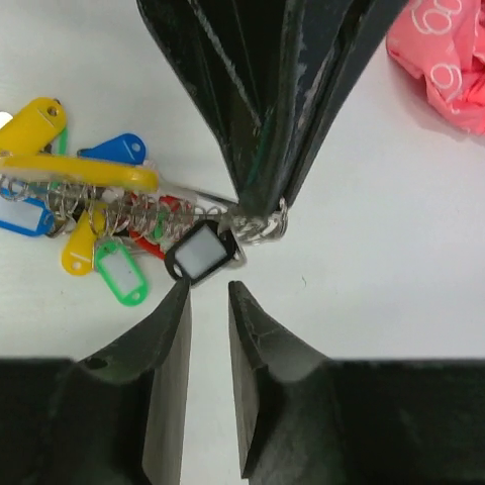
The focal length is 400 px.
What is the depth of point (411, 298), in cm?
42.2
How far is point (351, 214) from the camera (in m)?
0.37
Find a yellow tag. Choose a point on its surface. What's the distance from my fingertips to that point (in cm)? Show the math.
Where the fingertips would meet: at (210, 288), depth ≈ 14.9 cm
Yellow tag: at (40, 120), depth ≈ 22.7 cm
Forward = object depth − fingertip depth = 22.7 − 14.9 = 7.8 cm
Right of the fingertips ≈ -9.9 cm
Down from the fingertips ≈ -8.8 cm
Straight-line distance = √(forward² + right² + down²) = √(7.8² + (-9.9)² + (-8.8)²) = 15.4 cm
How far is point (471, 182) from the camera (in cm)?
46.9
